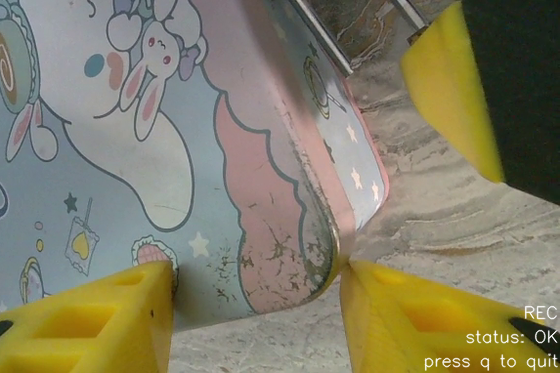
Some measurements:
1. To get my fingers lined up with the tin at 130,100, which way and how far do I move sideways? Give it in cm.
3.2 to the left
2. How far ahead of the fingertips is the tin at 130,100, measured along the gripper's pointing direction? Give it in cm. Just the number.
2.2
